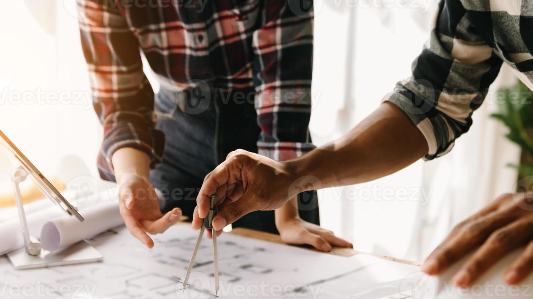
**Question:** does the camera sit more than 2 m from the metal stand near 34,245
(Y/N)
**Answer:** N.

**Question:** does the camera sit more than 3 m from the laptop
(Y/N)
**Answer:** N.

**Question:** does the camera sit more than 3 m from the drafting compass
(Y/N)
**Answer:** N.

